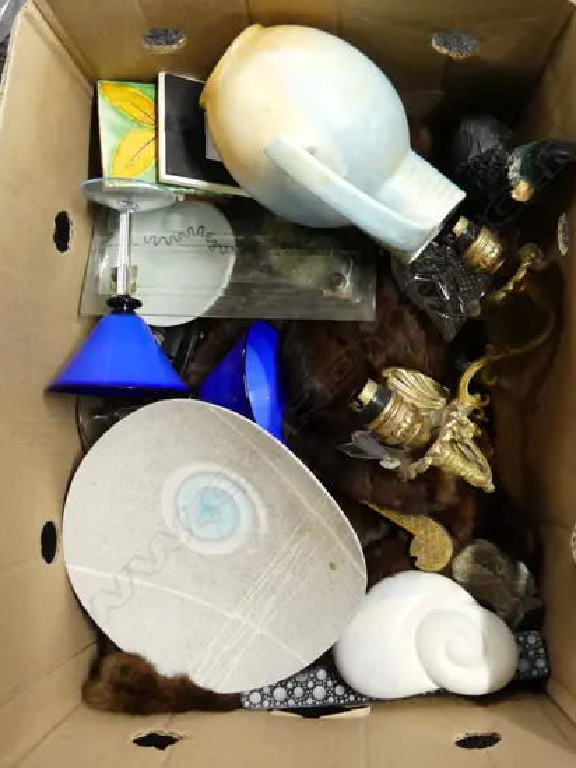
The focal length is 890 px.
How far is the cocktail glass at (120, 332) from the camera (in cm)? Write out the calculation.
Edges: (117, 179), (117, 394)
True span ≈ 16.2 cm
Apparent span = 394 - 179 = 215 px
Depth = focal length · true span / apparent span = 890 · 16.2 / 215 = 67.1 cm
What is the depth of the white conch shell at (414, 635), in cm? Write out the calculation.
Edges: (332, 648), (517, 648)
True span ≈ 13.6 cm
Apparent span = 517 - 332 = 185 px
Depth = focal length · true span / apparent span = 890 · 13.6 / 185 = 65.4 cm
